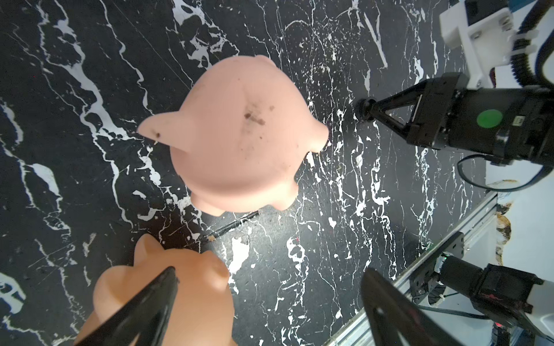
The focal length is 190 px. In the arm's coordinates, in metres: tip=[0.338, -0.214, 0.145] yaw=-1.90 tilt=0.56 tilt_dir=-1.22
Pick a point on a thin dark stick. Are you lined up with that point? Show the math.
Thin dark stick: at (231, 224)
Where the gripper would land: (217, 204)
Offset right in the image: about 0.013 m
Offset up in the image: about -0.024 m
Image right, in the arm's axes = (cos(yaw), sin(yaw)) = (cos(-1.90), sin(-1.90)) = (-0.323, -0.946)
Image up, in the arm's axes = (-sin(yaw), cos(yaw)) = (0.946, -0.323)
Move = offset right * image right + offset up * image up = 0.013 * (-0.323, -0.946) + (-0.024) * (0.946, -0.323) = (-0.027, -0.005) m
New position = tip + move = (0.338, -0.214) + (-0.027, -0.005) = (0.311, -0.219) m
Length of the move = sqrt((-0.027)^2 + (-0.005)^2) = 0.027 m
Lined up (within 0.02 m)? 0.027 >= 0.02, so no
